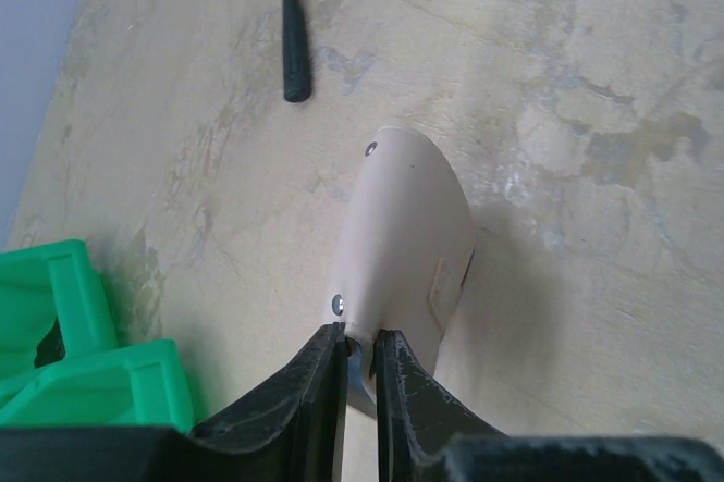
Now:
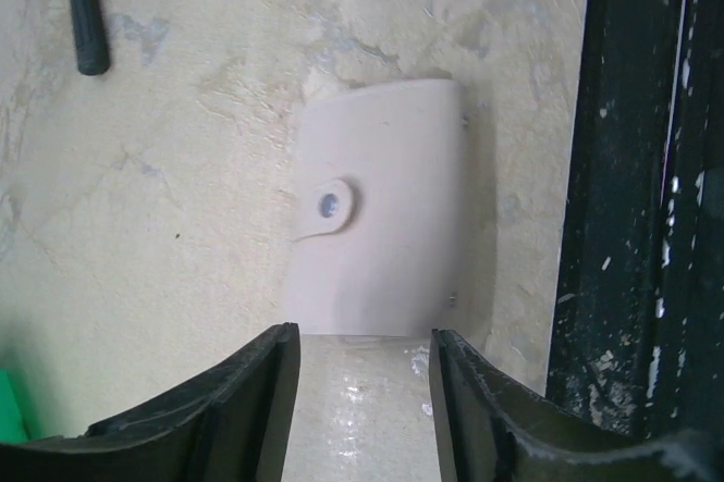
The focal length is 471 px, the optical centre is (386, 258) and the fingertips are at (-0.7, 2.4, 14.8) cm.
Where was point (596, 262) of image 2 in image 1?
out of view
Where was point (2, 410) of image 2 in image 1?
[184, 406]
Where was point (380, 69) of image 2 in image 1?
[610, 110]
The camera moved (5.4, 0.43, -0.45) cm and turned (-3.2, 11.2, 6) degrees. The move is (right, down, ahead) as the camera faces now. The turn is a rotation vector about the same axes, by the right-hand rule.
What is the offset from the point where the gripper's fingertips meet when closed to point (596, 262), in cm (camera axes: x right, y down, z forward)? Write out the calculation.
In image 1: out of view, so can't triangulate
Depth ≈ 18.7 cm
Right of the camera = (x - centre x) × depth / focal length = (596 - 386) × 18.7 / 471 = 8.3 cm
Down from the camera = (y - centre y) × depth / focal length = (262 - 258) × 18.7 / 471 = 0.2 cm
Offset = (right, down, depth) - fingertips = (8.3, 0.2, 18.7) - (-0.7, 2.4, 14.8) = (9.0, -2.2, 3.9) cm
Would the fingertips close on that exact spot? no
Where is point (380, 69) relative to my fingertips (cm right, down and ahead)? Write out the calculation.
In image 1: (610, 110)
Lens distortion: small
Without the rotation = (610, 110) rotated by (3.2, -11.2, -6) degrees = (492, 74)
Disparity in x = 492 - 380 = 112 px
Pixels from centre = 492 - 386 = 106 px
Depth = (focal length × move right - pixels from centre × move ahead) / disparity = (471 × 5.4 - 106 × (-0.45)) / 112 = (2543.4 - (-47.7)) / 112 = 2591.1 / 112 = 23.1 cm
Right of the camera = (x - centre x) × depth / focal length = (380 - 386) × 23.1 / 471 = -0.3 cm
Down from the camera = (y - centre y) × depth / focal length = (69 - 258) × 23.1 / 471 = -9.3 cm
Offset = (right, down, depth) - fingertips = (-0.3, -9.3, 23.1) - (-0.7, 2.4, 14.8) = (0.4, -11.7, 8.3) cm
Would the fingertips close on that exact spot? no
